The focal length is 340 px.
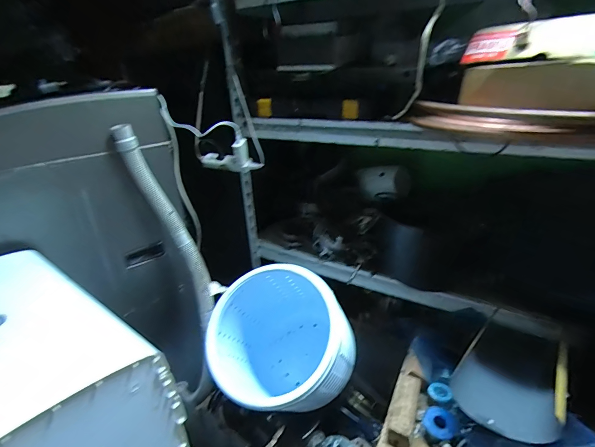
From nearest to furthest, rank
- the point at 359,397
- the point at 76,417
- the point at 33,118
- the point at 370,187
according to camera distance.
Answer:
the point at 76,417 → the point at 33,118 → the point at 359,397 → the point at 370,187

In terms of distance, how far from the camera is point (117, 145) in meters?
0.687

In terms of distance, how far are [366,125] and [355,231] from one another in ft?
1.002

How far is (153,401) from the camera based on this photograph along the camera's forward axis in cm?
42.8

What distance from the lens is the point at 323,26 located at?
0.752 metres

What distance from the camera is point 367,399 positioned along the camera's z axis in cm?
92.6

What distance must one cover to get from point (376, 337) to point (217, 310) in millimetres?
450

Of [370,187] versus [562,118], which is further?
[370,187]

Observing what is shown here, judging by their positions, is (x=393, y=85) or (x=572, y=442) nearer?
(x=572, y=442)

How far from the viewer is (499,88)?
1.769 ft

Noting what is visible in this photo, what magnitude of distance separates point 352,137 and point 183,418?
629 mm

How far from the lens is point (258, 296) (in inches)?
33.51

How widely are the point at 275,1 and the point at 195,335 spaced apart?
852mm

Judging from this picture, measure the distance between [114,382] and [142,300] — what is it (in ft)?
1.625

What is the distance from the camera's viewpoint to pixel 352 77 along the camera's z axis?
0.797 m

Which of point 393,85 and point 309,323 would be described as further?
point 309,323

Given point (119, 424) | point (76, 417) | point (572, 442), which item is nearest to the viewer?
point (76, 417)

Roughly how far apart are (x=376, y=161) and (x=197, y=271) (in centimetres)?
63.6

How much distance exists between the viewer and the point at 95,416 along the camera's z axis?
37.2 centimetres

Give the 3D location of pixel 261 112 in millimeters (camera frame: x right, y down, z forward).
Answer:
(-92, -282, 873)

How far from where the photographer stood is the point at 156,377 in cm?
42.0

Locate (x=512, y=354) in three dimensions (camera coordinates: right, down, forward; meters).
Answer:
(0.393, 0.239, 0.626)

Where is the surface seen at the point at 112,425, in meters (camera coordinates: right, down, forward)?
(-0.213, 0.233, 0.394)
